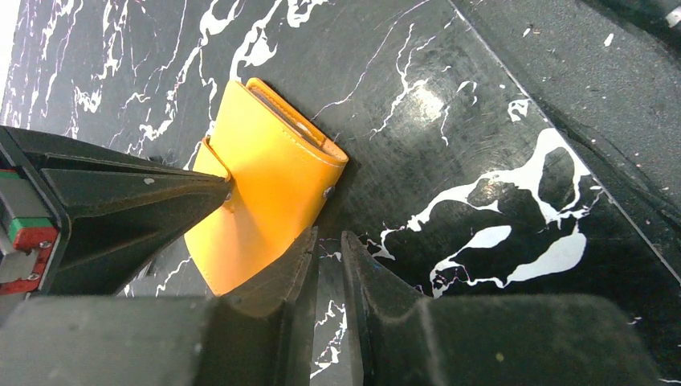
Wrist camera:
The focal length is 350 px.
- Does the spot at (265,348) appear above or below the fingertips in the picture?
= below
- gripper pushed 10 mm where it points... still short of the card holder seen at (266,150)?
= yes
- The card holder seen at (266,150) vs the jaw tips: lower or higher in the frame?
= higher
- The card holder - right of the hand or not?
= no
